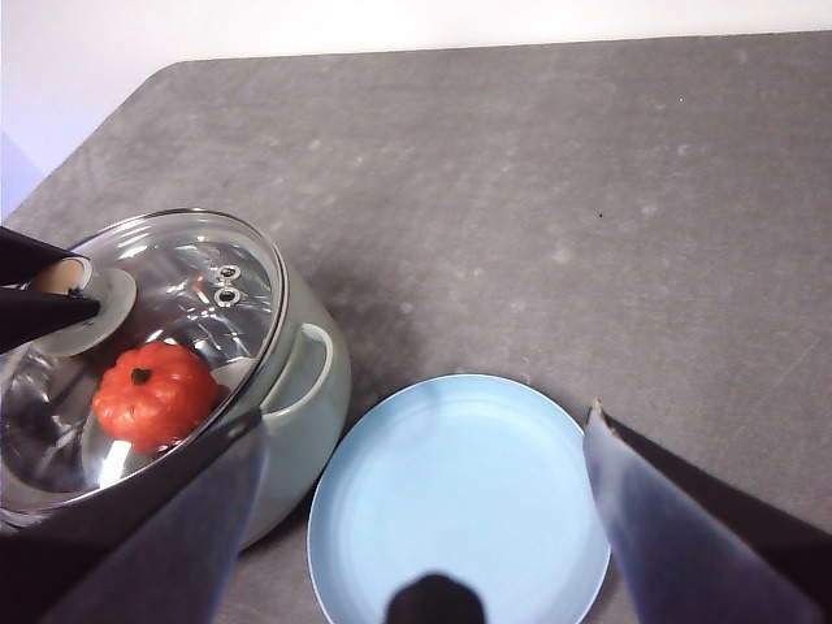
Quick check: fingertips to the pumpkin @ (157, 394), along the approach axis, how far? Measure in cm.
23.8 cm
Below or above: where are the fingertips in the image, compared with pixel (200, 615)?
above
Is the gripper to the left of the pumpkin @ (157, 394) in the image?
no
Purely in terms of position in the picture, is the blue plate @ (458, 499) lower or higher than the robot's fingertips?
lower
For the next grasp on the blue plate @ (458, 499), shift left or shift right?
right
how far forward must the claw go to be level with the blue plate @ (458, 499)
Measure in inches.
8.4 in
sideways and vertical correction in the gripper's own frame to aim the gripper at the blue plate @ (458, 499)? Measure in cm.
right: 2.2 cm / down: 19.5 cm
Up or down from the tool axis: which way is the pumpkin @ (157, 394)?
down
